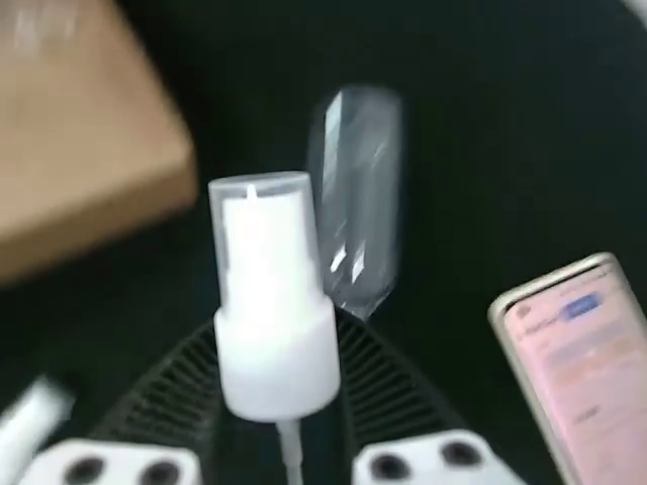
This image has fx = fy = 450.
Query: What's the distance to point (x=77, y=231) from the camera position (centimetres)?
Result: 17.4 centimetres.
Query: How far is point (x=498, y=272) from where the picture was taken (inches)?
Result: 9.1 inches.
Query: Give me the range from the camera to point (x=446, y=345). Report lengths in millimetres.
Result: 219 millimetres.
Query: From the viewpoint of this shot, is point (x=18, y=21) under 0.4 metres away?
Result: Yes.
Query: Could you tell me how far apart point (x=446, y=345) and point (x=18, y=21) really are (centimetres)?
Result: 23.9 centimetres.
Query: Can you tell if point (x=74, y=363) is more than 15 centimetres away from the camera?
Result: Yes.
